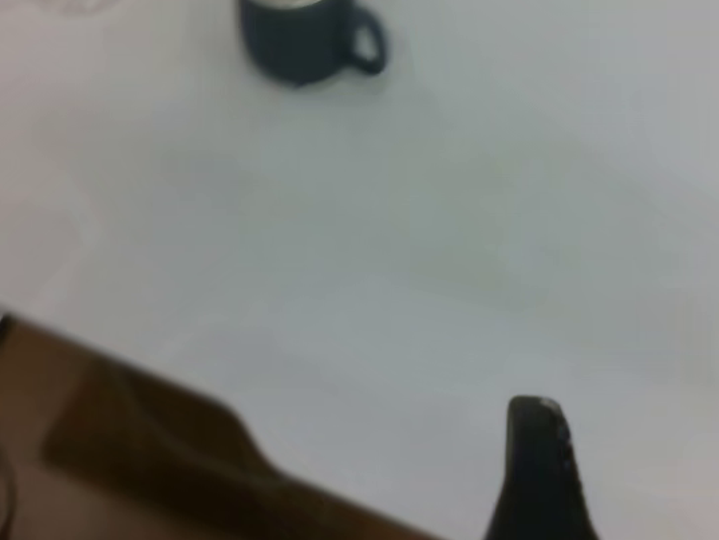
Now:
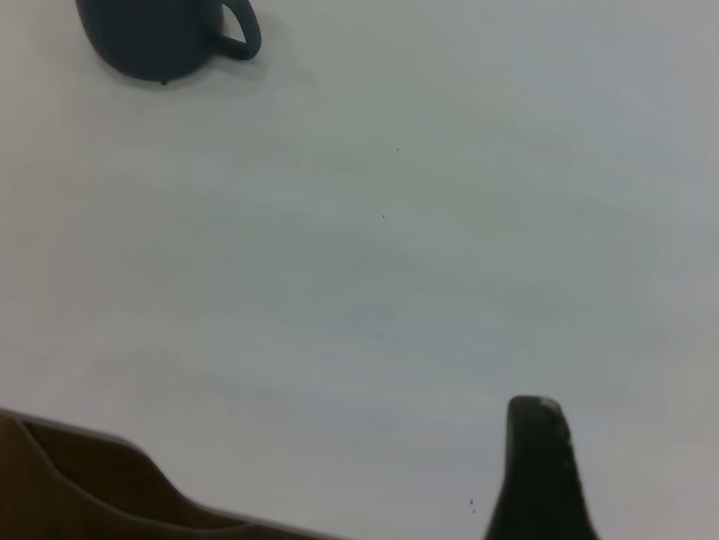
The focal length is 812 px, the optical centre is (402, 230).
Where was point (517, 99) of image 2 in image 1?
[614, 143]
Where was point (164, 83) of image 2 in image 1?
[298, 86]
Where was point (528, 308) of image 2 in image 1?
[594, 341]
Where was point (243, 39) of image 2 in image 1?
[372, 57]
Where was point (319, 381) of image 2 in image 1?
[399, 376]
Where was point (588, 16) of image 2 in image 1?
[695, 71]
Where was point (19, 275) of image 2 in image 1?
[159, 242]
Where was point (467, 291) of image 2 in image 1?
[542, 316]
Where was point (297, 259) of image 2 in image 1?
[395, 264]
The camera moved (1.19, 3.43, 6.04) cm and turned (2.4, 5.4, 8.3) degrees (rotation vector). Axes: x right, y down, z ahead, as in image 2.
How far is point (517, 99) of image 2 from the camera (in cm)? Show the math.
Same point in image 1: (614, 143)
Lens distortion: small
With the camera's turn undone = (614, 143) rotated by (-2.4, -5.4, -8.3) degrees = (522, 155)
Disparity in y = 155 - 99 = 56 px
Pixels from centre = 155 - 230 = -75 px
Depth = (focal length × move down - pixels from centre × move ahead) / disparity = (812 × 3.43 - (-75) × 6.04) / 56 = (2785.16 - (-453)) / 56 = 3238.16 / 56 = 57.8 cm
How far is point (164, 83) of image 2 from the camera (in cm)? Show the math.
Same point in image 1: (298, 86)
Lens distortion: small
With the camera's turn undone = (298, 86) rotated by (-2.4, -5.4, -8.3) degrees = (203, 141)
Disparity in y = 141 - 83 = 58 px
Pixels from centre = 141 - 230 = -89 px
Depth = (focal length × move down - pixels from centre × move ahead) / disparity = (812 × 3.43 - (-89) × 6.04) / 58 = (2785.16 - (-537.56)) / 58 = 3322.72 / 58 = 57.3 cm
